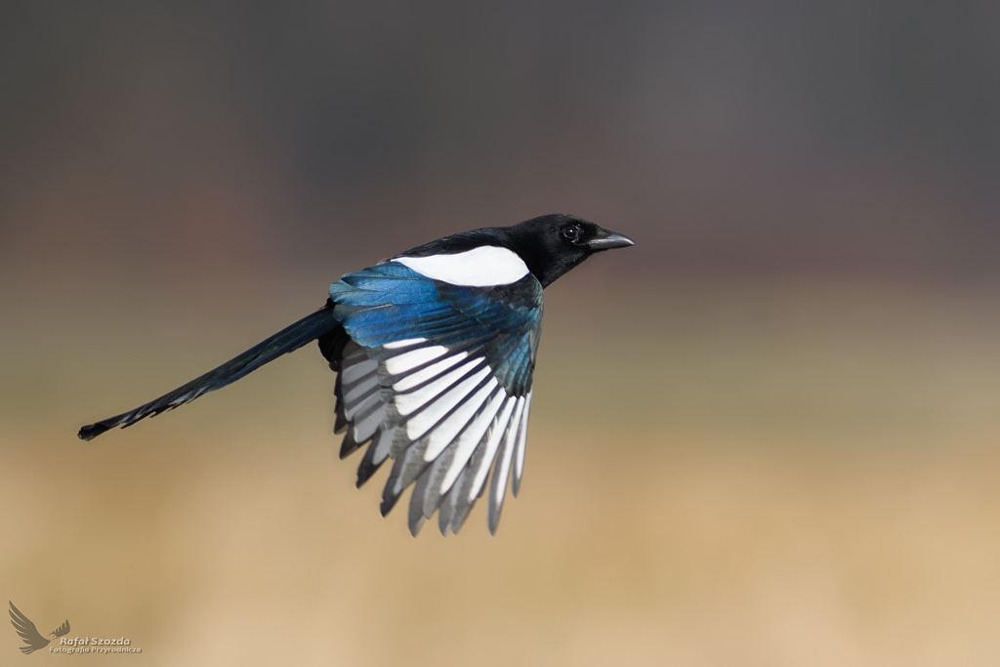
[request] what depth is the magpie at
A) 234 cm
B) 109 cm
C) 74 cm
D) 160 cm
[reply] B
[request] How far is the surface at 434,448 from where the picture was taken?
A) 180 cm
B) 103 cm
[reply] B
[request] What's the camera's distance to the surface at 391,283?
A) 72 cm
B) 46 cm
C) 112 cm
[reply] C
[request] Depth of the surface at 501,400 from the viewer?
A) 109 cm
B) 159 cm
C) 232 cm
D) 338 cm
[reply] A
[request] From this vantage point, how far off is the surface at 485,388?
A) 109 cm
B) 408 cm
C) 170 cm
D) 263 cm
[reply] A
